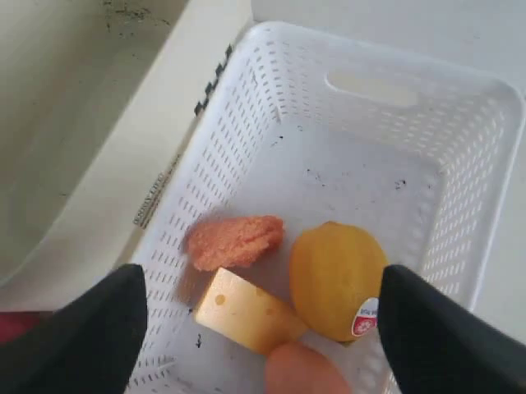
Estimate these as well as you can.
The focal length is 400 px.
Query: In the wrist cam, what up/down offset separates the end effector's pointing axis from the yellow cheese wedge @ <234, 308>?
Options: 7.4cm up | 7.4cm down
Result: 7.4cm down
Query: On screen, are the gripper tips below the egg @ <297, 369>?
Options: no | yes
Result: no
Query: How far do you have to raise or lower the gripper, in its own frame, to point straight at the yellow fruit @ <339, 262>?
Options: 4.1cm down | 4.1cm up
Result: 4.1cm down
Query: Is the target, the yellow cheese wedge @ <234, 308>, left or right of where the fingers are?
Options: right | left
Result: left
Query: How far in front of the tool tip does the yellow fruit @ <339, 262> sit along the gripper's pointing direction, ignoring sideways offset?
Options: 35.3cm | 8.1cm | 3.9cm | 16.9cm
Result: 8.1cm
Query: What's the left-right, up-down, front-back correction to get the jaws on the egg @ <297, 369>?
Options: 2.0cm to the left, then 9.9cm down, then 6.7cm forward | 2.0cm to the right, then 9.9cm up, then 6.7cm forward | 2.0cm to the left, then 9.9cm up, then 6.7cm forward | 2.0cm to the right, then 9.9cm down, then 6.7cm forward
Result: 2.0cm to the right, then 9.9cm down, then 6.7cm forward
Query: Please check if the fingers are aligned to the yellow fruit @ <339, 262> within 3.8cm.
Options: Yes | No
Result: No
